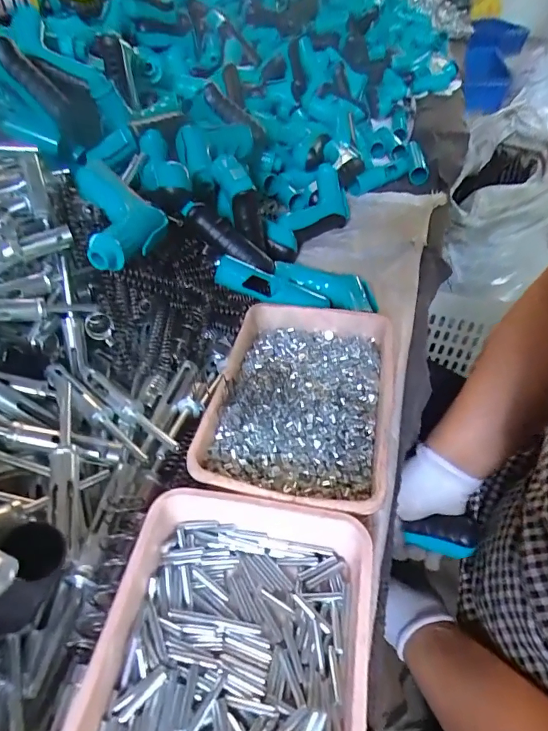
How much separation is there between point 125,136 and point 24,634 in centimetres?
50.7

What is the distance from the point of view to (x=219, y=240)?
1.533 ft

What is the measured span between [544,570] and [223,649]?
0.745 feet

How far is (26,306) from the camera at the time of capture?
1.189 feet

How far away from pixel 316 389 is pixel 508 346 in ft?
0.679

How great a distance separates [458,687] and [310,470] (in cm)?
21.2

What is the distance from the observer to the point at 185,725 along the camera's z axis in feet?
0.737

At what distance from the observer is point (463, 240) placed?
912 millimetres

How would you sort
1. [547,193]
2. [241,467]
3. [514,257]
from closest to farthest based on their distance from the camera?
1. [241,467]
2. [547,193]
3. [514,257]

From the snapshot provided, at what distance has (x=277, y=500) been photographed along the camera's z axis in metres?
0.283

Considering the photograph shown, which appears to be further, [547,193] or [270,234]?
[547,193]

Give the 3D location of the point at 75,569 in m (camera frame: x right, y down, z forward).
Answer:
(-0.117, 0.121, 0.260)

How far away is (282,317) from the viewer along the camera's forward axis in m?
0.432

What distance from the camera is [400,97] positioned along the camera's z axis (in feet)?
3.182

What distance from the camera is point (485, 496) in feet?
1.565

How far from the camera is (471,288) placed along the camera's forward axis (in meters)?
0.943

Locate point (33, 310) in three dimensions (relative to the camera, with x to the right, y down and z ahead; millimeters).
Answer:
(-200, -46, 365)

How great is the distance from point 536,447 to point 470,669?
23.1cm

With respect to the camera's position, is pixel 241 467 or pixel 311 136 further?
pixel 311 136

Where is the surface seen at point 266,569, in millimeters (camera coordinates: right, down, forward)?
(-5, 134, 287)

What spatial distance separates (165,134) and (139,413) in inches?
15.00

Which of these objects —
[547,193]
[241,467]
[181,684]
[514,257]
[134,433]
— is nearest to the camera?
[181,684]

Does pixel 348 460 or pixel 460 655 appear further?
pixel 460 655
